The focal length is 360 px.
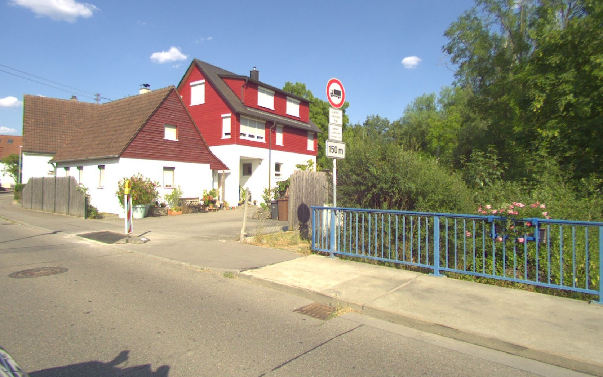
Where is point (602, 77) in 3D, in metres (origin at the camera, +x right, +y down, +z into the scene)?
(10.26, -3.70, 12.67)

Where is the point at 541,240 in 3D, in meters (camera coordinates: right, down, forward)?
(3.26, 0.68, 5.07)

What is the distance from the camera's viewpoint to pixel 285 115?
29.2 m

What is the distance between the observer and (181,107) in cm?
2047

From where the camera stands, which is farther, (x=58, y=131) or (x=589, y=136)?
(x=58, y=131)

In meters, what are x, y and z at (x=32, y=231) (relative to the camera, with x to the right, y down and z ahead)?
(-10.14, 1.57, 13.15)

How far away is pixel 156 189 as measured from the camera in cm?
1742

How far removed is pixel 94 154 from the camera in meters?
19.0

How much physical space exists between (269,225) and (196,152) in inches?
326

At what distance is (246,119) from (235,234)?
14086 mm

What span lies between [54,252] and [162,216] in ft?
32.9

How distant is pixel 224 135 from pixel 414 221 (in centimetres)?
1927

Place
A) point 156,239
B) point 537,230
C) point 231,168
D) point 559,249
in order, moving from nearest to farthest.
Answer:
point 537,230
point 559,249
point 156,239
point 231,168

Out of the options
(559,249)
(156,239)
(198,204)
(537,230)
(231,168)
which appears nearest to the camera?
(537,230)

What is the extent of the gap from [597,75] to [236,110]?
18331 millimetres

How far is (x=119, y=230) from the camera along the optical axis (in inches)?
516

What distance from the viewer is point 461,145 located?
3121 centimetres

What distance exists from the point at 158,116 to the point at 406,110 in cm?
4034

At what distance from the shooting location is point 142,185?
16956 millimetres

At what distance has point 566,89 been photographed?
1120cm

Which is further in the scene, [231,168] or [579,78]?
[231,168]

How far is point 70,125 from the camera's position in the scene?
34.8 m

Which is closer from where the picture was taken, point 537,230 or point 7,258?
point 537,230
